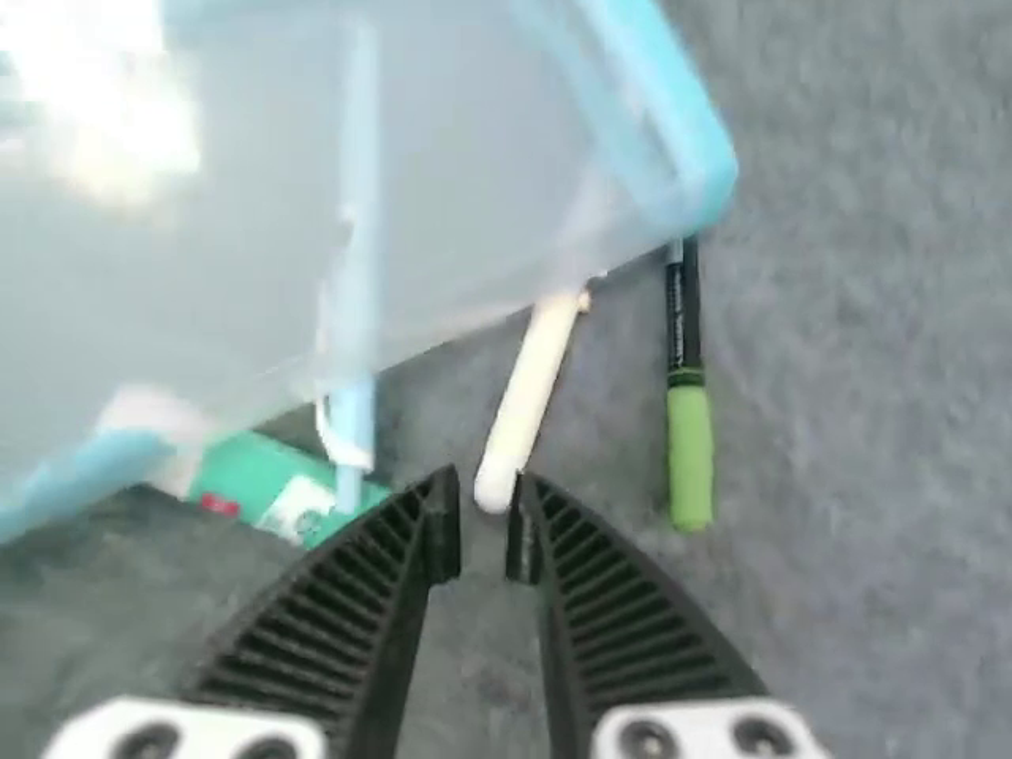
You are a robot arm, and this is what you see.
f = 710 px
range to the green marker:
21 cm.
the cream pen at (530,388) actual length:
7 cm.
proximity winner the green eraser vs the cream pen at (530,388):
The green eraser.
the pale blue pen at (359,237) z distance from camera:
20 cm.
